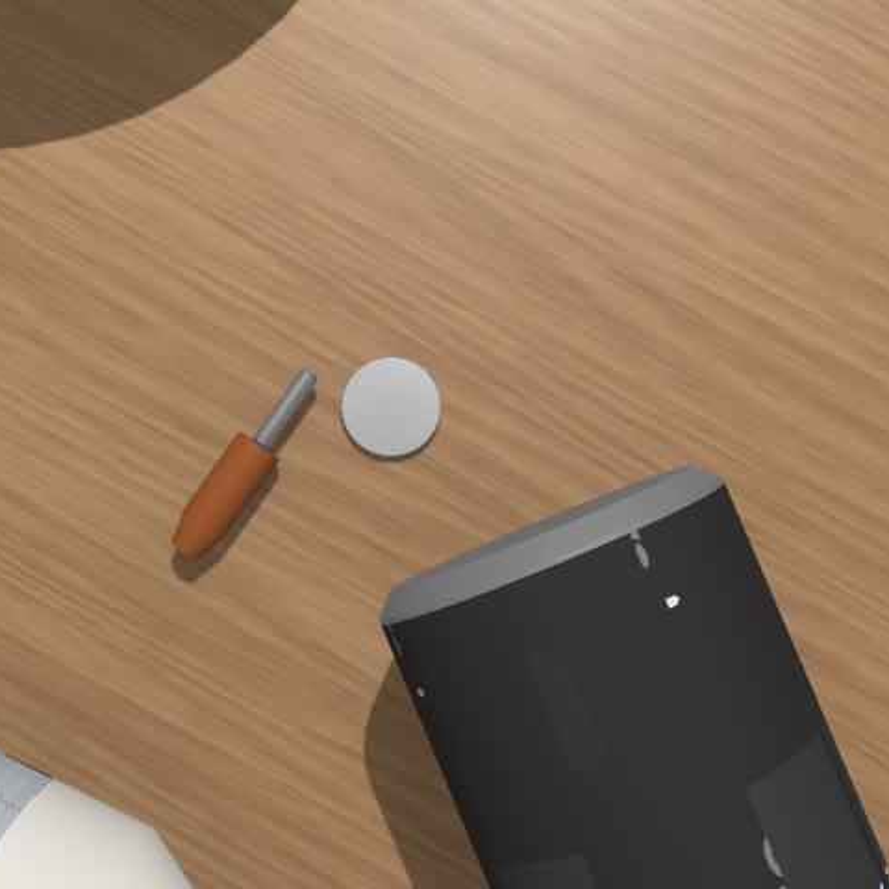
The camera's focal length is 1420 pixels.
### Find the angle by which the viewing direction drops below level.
around 87°

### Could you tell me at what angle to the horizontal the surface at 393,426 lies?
around 0°

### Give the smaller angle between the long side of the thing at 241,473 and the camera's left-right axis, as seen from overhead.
around 55°

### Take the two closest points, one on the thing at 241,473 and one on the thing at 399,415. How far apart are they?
around 0.6 centimetres

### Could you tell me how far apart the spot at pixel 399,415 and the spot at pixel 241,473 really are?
around 3.4 centimetres

